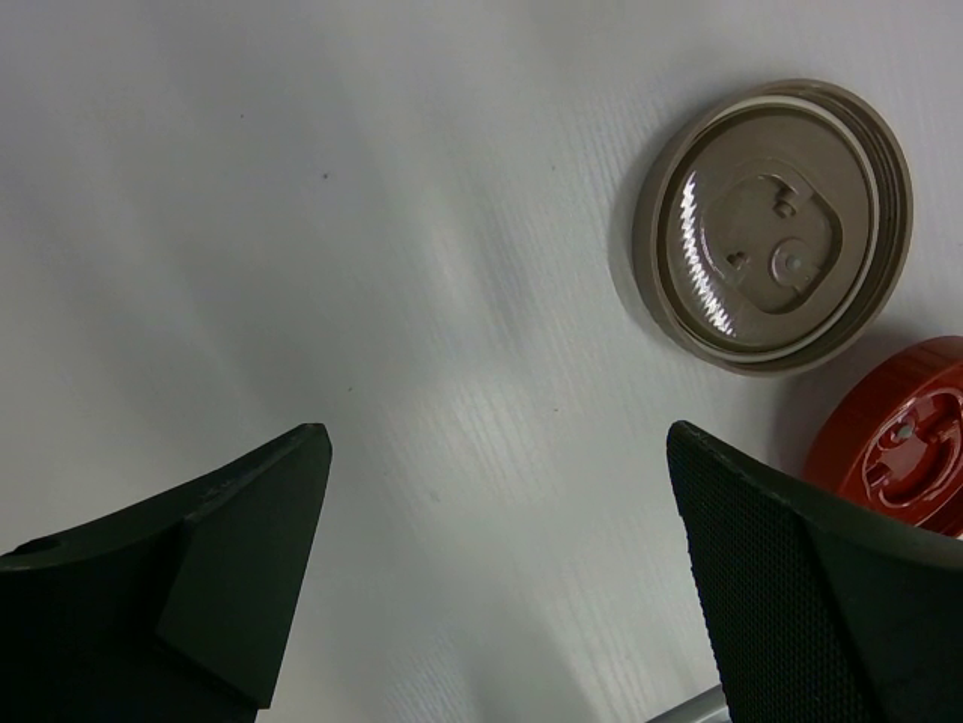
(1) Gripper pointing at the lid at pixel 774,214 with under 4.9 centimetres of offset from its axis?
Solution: No.
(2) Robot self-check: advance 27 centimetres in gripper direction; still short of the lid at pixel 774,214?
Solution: No.
